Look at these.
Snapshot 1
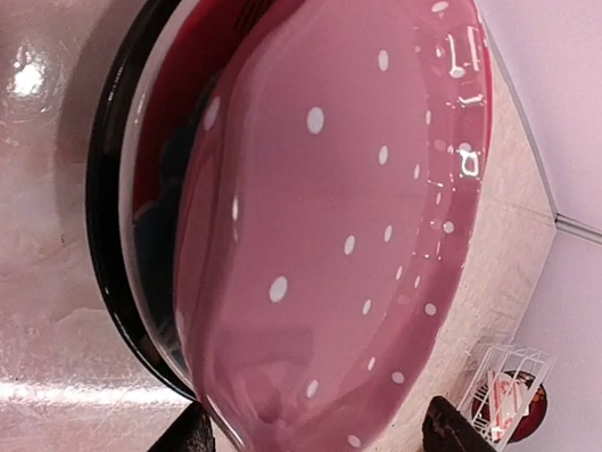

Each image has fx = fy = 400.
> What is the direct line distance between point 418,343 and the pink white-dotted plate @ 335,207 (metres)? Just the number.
0.106
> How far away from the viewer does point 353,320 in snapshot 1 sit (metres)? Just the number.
0.164
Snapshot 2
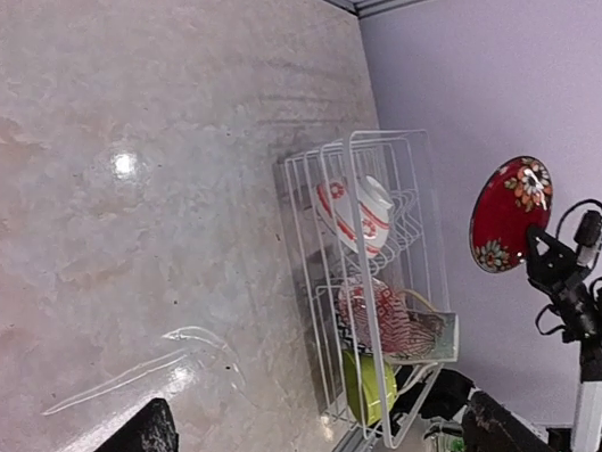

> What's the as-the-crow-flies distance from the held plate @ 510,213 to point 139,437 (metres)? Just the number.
0.541
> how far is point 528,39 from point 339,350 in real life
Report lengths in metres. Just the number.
0.655
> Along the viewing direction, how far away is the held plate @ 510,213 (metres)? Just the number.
0.504
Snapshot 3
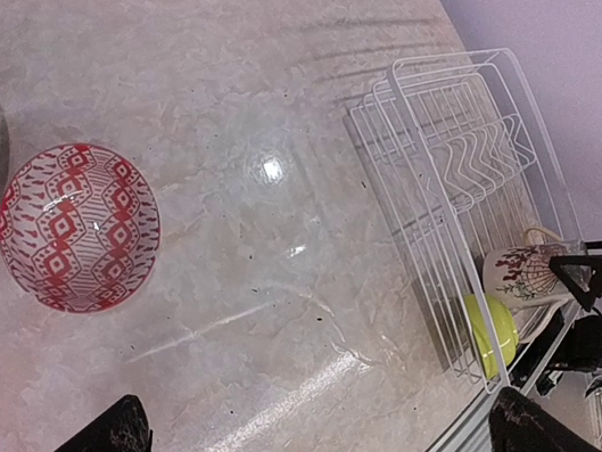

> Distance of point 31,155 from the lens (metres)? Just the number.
0.295
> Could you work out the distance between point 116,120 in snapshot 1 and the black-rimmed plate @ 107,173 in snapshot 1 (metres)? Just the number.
0.013
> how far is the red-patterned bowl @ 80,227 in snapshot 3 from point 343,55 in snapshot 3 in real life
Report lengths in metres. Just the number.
0.379
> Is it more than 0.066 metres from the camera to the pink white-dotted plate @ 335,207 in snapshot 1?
yes
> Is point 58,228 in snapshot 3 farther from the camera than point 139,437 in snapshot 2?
yes
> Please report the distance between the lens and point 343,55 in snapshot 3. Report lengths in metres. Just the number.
0.490
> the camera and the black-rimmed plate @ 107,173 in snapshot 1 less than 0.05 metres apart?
no
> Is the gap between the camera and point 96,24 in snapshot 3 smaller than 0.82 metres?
yes
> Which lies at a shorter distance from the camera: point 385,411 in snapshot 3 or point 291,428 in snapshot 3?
point 291,428 in snapshot 3
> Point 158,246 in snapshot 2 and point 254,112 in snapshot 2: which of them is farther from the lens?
point 254,112 in snapshot 2
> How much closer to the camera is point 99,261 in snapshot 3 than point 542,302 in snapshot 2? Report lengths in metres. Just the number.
0.430
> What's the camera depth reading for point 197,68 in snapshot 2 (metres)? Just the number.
0.386
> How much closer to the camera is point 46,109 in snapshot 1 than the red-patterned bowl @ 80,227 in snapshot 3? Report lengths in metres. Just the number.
0.181
